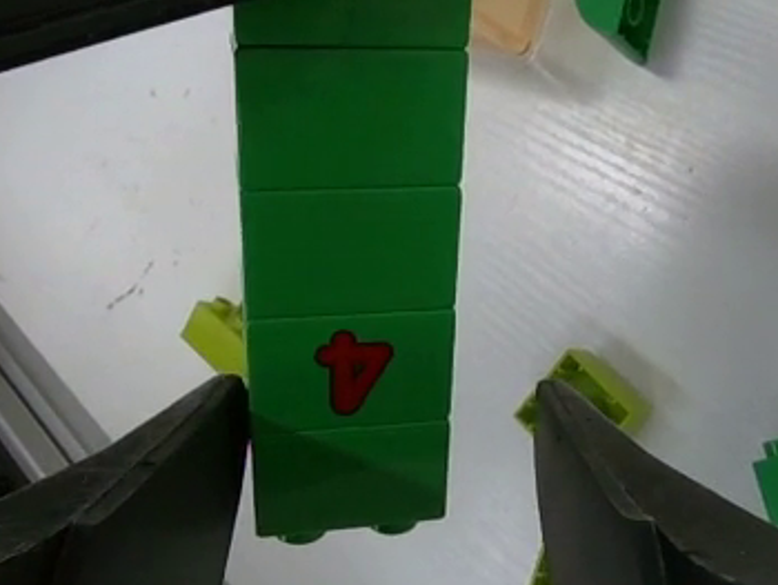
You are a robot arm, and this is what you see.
* **max dimension of the green square brick at x=292, y=388:** 30 mm
* **distance from camera to the green square brick at x=292, y=388:** 131 mm
